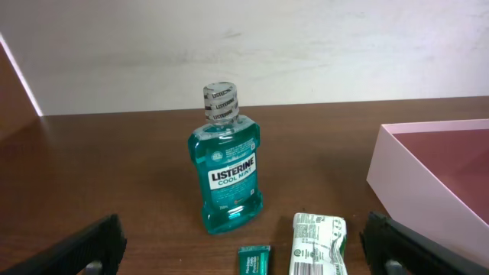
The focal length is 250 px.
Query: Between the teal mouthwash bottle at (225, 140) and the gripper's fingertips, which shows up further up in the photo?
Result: the teal mouthwash bottle at (225, 140)
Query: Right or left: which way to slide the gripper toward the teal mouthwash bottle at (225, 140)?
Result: left
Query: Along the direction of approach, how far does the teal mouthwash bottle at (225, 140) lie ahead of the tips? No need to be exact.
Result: 14 centimetres
